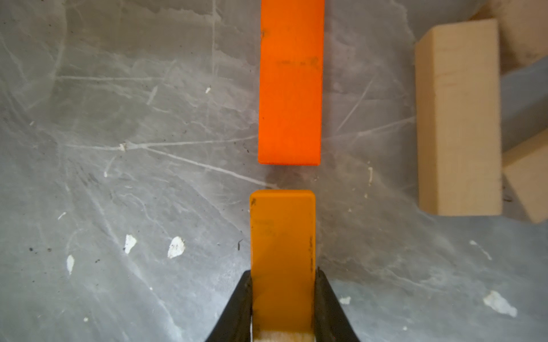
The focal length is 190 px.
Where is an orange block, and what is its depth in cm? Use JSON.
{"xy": [292, 19], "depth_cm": 8.7}
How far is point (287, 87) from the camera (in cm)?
8.7
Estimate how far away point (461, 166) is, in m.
0.08
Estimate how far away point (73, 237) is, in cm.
11.9
